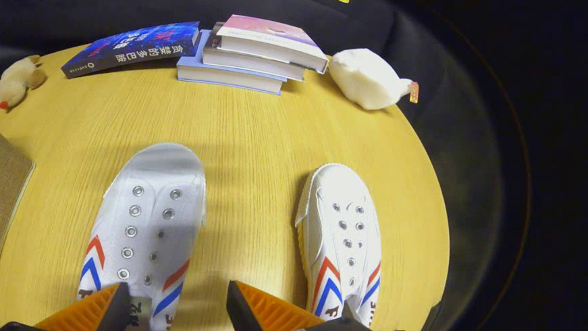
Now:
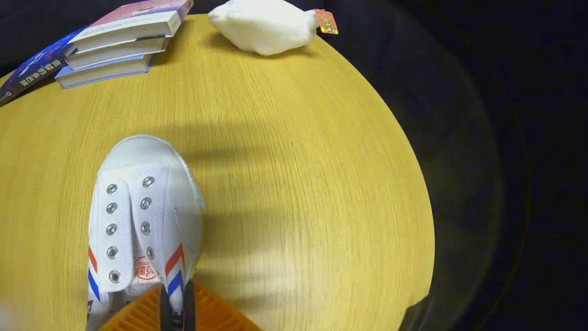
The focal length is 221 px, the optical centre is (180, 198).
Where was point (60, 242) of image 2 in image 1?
[220, 260]
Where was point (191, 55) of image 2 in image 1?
[311, 90]
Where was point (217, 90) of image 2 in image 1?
[344, 133]
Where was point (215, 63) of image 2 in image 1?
[333, 106]
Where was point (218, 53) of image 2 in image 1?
[330, 95]
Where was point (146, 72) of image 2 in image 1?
[278, 95]
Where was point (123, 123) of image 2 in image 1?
[277, 141]
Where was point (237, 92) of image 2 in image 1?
[358, 139]
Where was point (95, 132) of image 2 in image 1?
[247, 141]
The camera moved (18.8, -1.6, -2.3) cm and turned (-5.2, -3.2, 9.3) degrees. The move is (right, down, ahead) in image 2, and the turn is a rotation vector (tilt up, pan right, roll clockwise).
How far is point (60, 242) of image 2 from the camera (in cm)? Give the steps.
In image 1: (220, 260)
Lens distortion: too large to triangulate
Depth by eye ≈ 21.6 cm
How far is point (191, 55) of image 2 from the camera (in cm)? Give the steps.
In image 1: (311, 90)
Lens distortion: too large to triangulate
Depth by eye ≈ 28.7 cm
